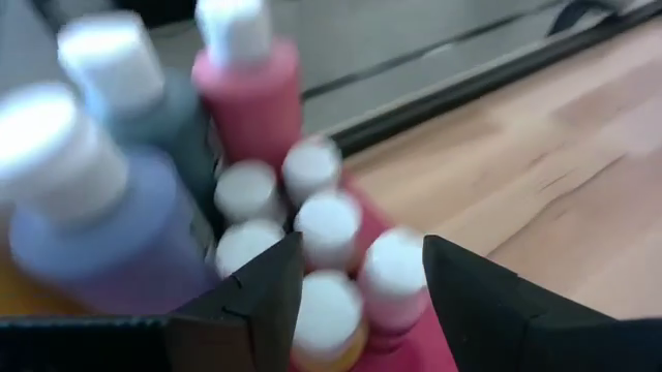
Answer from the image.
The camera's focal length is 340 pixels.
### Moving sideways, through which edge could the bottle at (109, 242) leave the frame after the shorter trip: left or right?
left

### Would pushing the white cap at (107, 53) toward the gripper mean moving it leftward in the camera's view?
no

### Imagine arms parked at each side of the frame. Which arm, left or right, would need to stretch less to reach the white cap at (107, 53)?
left

